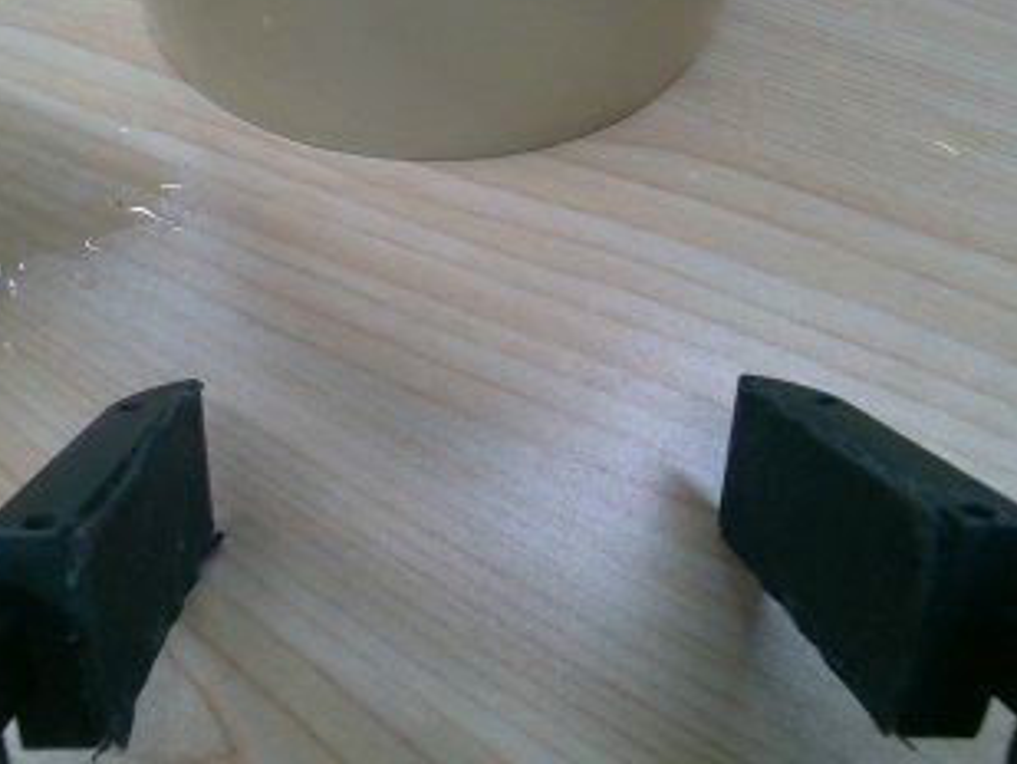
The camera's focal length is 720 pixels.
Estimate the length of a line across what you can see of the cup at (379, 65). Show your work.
Actual size ≈ 10.3 cm
Edge pixels: (176, 65), (682, 65)
Apparent size = 682 - 176 = 506 px
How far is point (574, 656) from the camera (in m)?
0.095
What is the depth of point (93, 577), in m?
0.061
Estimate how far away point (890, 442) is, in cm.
7.0
